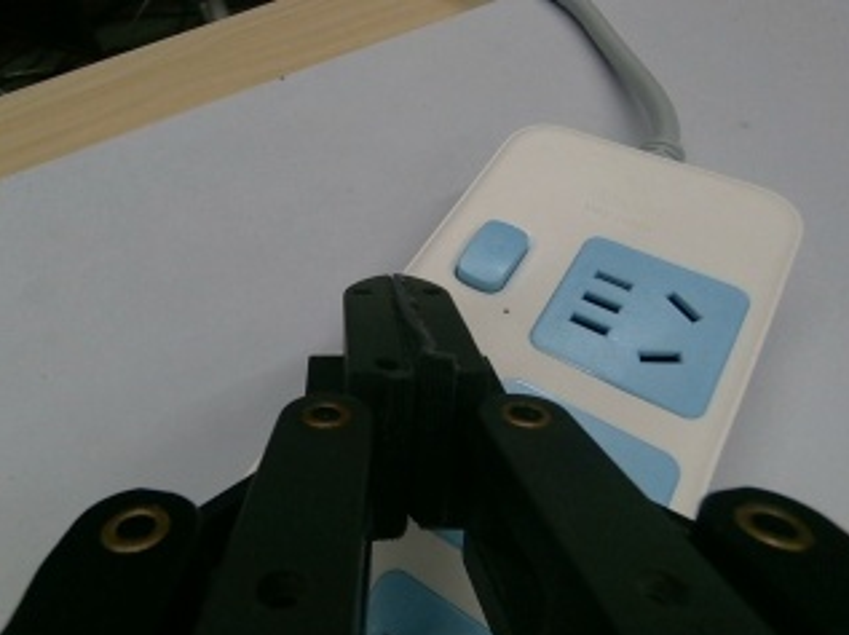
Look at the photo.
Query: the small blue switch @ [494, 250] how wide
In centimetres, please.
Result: 1.2
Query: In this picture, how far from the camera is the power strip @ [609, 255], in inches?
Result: 5.0
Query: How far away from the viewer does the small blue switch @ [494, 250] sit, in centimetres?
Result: 12.9
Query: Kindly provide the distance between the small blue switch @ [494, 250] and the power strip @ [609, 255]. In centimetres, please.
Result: 2.5
